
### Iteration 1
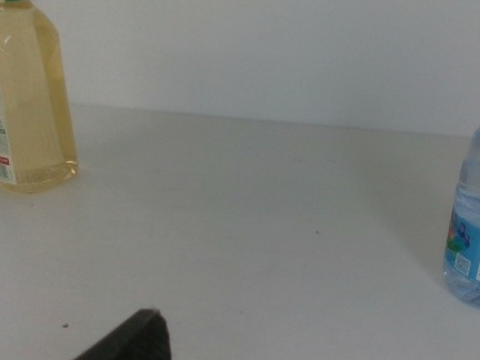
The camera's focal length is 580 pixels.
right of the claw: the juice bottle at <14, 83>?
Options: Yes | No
No

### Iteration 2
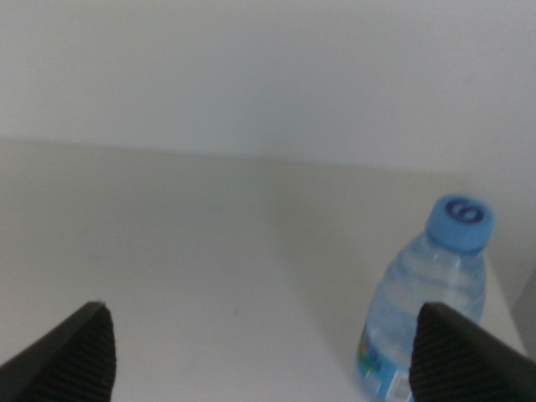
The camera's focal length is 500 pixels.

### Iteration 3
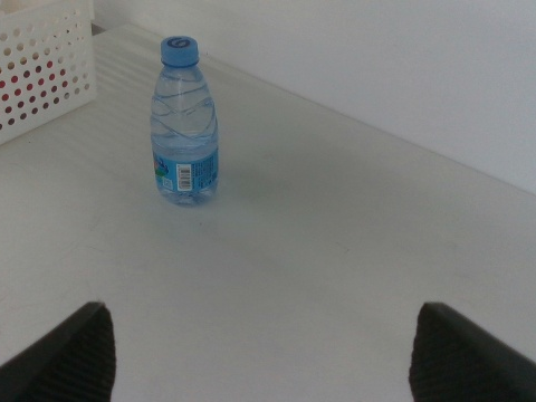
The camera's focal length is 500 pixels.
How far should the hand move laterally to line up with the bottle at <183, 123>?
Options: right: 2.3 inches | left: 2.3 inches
left: 2.3 inches
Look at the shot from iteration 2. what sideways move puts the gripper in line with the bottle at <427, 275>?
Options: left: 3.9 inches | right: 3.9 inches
right: 3.9 inches
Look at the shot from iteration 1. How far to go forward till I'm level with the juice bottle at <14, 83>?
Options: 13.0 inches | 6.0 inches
13.0 inches
